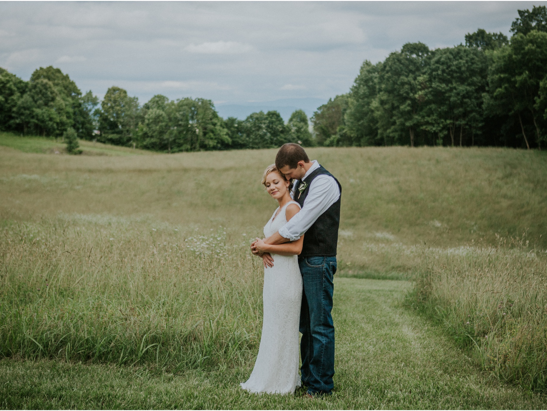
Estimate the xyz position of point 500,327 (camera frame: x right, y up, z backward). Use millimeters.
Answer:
(3248, -1736, -5852)

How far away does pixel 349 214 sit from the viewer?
24.8 metres

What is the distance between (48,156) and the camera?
132ft

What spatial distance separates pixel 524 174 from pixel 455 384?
99.1 feet

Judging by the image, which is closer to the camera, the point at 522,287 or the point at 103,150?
the point at 522,287

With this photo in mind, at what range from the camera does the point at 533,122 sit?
4536cm

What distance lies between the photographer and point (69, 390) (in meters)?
4.16

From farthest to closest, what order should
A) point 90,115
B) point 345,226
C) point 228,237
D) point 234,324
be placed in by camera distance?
1. point 90,115
2. point 345,226
3. point 228,237
4. point 234,324

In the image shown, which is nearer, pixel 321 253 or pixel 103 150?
pixel 321 253

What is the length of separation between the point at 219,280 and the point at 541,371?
4.22 meters

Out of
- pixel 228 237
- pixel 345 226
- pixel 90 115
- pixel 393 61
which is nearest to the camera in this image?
pixel 228 237

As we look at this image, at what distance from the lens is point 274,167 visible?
427 cm

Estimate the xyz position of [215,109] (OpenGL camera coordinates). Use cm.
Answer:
(-940, 1561, -6784)

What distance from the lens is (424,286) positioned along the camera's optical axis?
861 centimetres

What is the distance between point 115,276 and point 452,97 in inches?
1843

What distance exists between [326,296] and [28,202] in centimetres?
2471

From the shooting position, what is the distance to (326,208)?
407 centimetres

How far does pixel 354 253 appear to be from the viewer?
15797 millimetres

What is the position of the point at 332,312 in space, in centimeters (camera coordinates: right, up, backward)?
(114, -206, -803)

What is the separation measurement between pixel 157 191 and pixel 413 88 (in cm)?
3385

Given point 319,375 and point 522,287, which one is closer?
point 319,375

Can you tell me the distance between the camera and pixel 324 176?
13.4ft

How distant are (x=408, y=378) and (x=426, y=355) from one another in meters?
1.01
